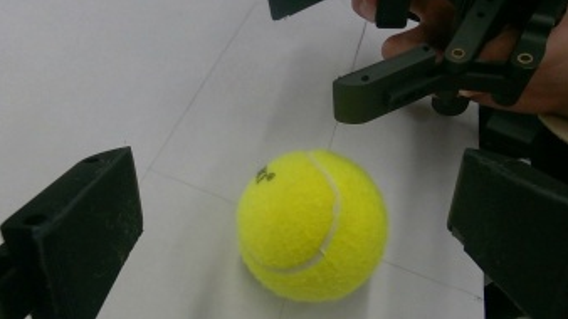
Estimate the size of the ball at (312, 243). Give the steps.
True size ~ 6.2 cm
Endpoints: (312, 150), (312, 301)
Apparent size = 301 - 150 = 151 px
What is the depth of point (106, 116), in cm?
21.3
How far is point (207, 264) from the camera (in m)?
0.180
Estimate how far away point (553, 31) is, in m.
0.179
